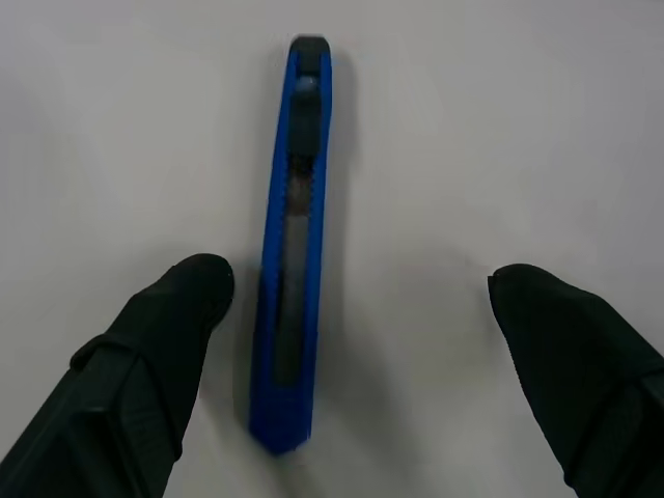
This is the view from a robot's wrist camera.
Q: What's the range from the camera to the spot at pixel (117, 263)? Measure in centimetres. A rough figure will do.
A: 11
Q: Camera distance of the blue cutter near (295, 238)? Measure in centimetres. A rough figure will do.
A: 11
Q: Report the depth value at the spot at pixel (470, 243). Measure in centimetres. A rough figure will do.
A: 11
Q: Estimate how far the spot at pixel (205, 362) lies from the blue cutter near (295, 238) in the physical scene. Measure in centimetres. A rough figure will do.
A: 4
Q: Could you figure out which of the spot at pixel (230, 104) and the spot at pixel (205, 362) is farther away?
A: spot at pixel (230, 104)
Q: What depth does the camera see the spot at pixel (291, 257) at? Measure in centimetres. A rough figure will do.
A: 11
Q: How much distance separates the camera from the spot at pixel (361, 49)? Measure in centimetres. A rough figure will do.
A: 13
